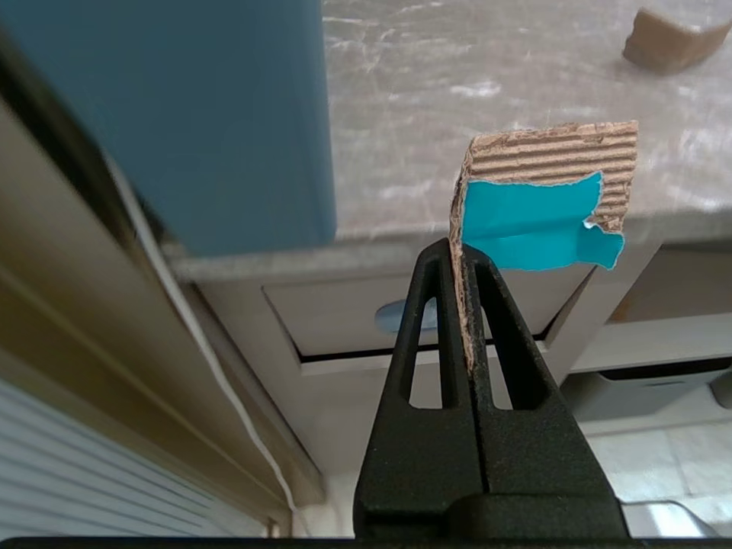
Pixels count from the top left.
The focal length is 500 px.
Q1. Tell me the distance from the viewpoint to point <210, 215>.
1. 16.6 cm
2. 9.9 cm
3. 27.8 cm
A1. 3. 27.8 cm

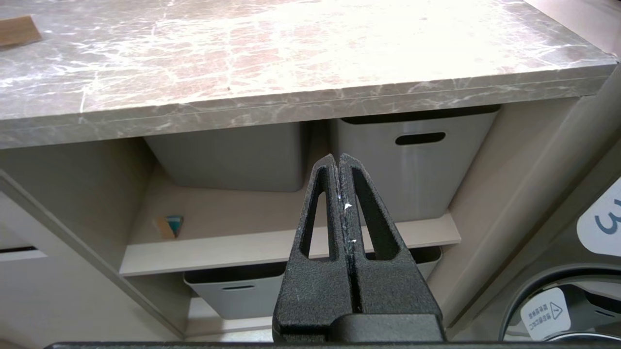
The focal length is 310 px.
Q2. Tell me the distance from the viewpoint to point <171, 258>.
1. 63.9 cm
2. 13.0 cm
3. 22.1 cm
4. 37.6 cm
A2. 1. 63.9 cm

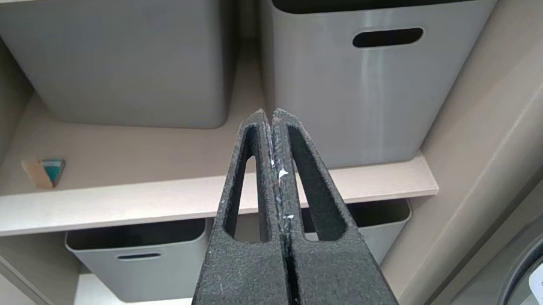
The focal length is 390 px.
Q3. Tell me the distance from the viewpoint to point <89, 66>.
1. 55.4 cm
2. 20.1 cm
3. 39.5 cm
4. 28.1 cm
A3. 1. 55.4 cm

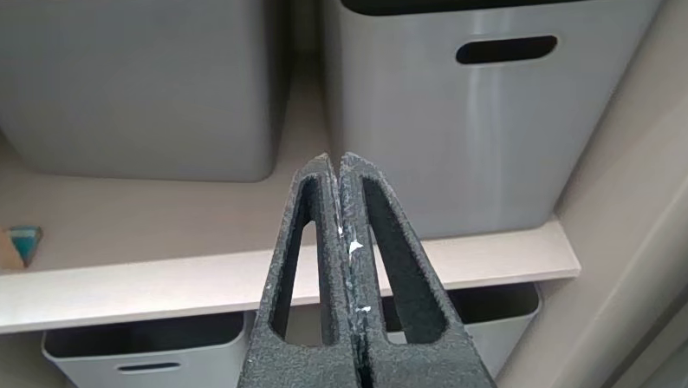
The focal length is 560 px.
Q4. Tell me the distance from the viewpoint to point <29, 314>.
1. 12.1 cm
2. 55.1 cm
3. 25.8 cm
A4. 2. 55.1 cm

